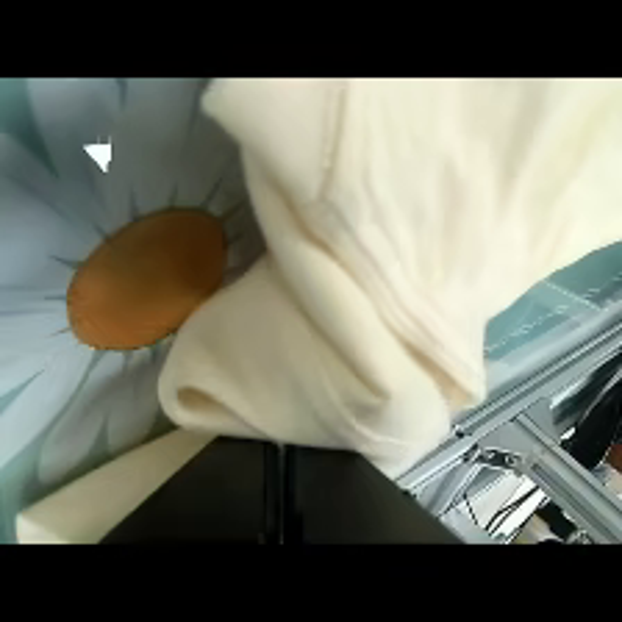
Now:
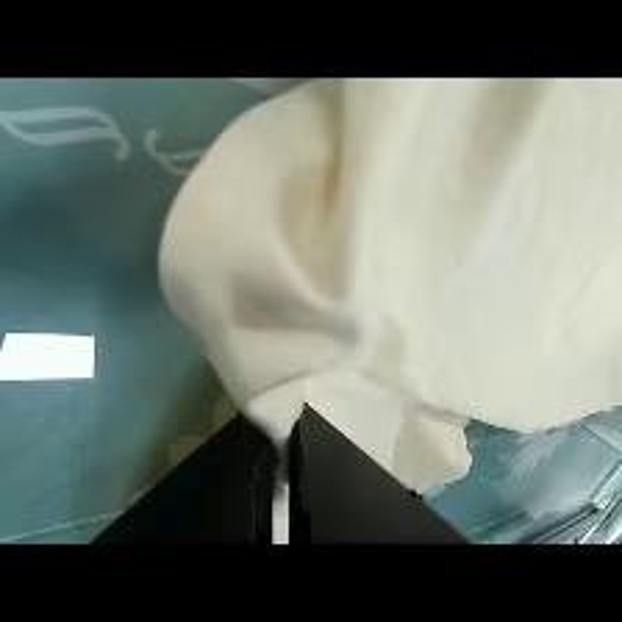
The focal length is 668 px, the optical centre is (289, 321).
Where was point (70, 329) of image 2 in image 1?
out of view
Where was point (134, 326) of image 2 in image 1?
out of view
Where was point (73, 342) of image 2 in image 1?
out of view
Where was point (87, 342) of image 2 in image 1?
out of view
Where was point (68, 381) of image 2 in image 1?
out of view
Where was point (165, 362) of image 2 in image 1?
out of view
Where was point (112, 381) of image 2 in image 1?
out of view
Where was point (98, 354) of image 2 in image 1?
out of view
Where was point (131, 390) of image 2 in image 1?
out of view
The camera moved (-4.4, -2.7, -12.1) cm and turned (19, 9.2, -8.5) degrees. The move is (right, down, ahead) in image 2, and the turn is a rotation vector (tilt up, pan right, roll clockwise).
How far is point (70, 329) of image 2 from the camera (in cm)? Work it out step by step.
In image 1: out of view, so can't triangulate
Depth ≈ 16.0 cm
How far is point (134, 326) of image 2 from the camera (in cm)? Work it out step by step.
In image 1: out of view, so can't triangulate
Depth ≈ 17.1 cm
